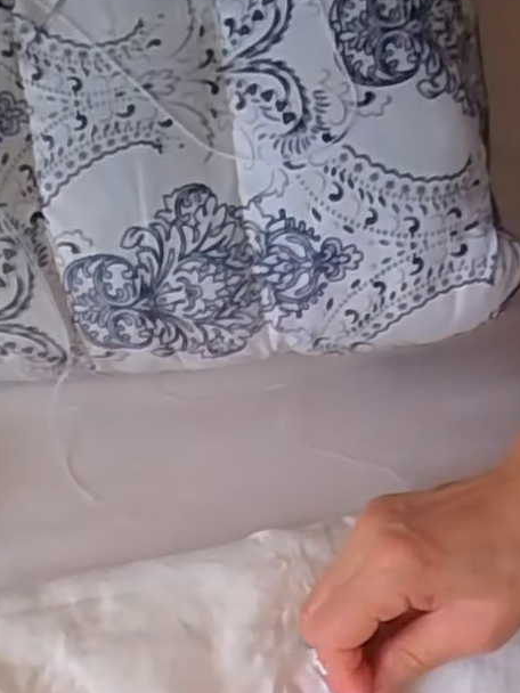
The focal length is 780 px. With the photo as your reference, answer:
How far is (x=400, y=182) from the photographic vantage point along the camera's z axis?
0.29m

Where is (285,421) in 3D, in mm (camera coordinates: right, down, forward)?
(11, 37, 365)

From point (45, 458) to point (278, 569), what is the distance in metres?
0.12

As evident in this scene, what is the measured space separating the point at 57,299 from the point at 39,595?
0.413ft

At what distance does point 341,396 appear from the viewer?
1.230 feet

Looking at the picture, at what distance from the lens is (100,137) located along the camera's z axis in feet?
0.98

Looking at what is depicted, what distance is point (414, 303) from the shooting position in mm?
308

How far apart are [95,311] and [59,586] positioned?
11.9 cm

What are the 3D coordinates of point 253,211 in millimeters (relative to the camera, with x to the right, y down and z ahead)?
(-3, -48, 299)

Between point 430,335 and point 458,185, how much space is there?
59 millimetres

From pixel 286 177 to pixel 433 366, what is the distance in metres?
0.14

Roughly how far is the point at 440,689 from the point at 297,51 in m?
0.25

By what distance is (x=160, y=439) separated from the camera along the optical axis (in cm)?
36.2

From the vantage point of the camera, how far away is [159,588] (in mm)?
320

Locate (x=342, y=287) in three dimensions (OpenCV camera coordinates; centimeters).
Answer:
(3.0, -2.0, 30.4)

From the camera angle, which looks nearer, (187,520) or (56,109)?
(56,109)

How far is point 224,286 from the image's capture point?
30.2 centimetres

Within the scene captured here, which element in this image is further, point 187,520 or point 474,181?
point 187,520

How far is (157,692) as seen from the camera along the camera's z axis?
0.30 metres

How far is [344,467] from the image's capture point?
361 mm
